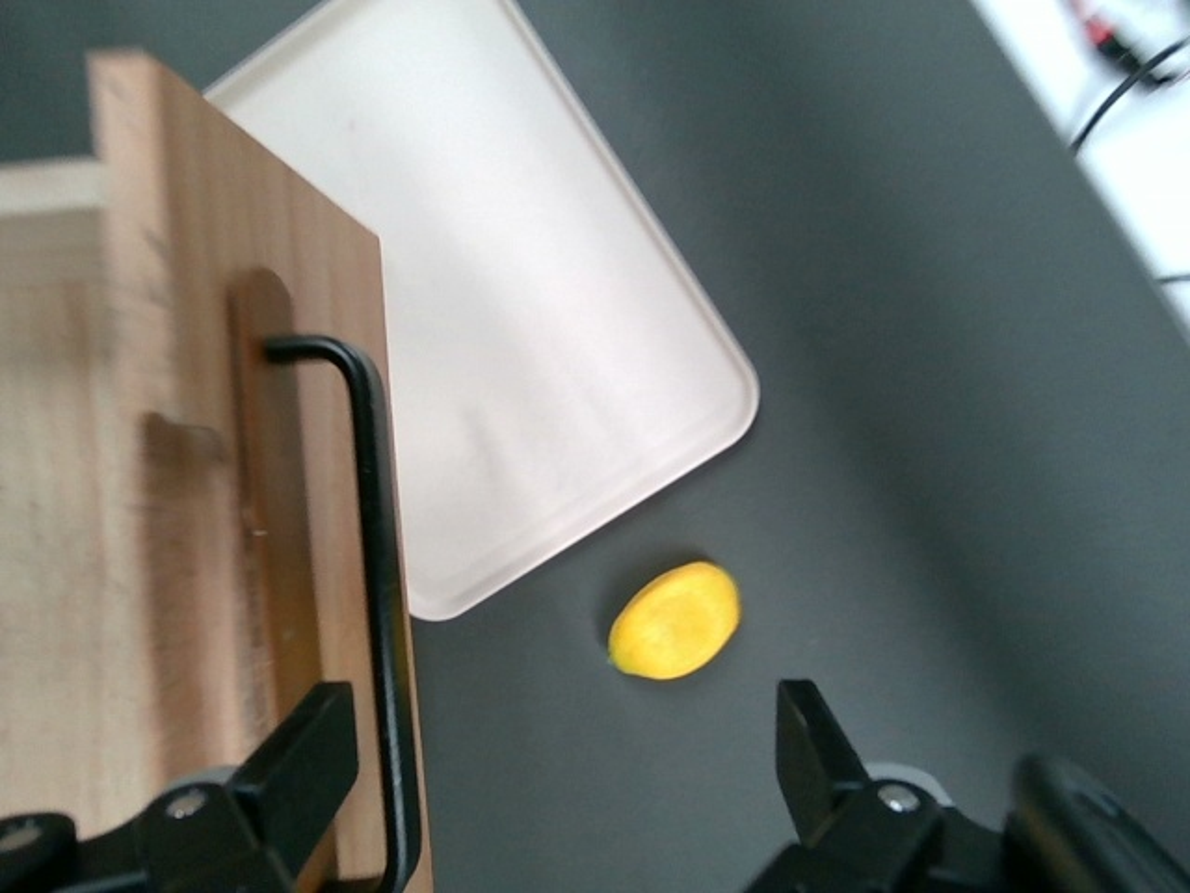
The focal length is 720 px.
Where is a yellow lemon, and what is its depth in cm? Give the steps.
Position in the image: (675, 620)
Edges: (626, 674), (727, 573)
Apparent size = sqrt((727 - 626)^2 + (674 - 573)^2) = 143 px
Real size ≈ 8.4 cm
Distance = focal length * real size / apparent size = 720 * 8.4 / 143 = 42.3 cm
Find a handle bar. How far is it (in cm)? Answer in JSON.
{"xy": [378, 596], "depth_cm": 18.7}
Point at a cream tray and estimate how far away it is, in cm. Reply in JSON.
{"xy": [502, 317], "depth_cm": 45.8}
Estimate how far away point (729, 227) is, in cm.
44.4
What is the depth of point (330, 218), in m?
0.251
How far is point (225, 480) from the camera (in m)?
0.177
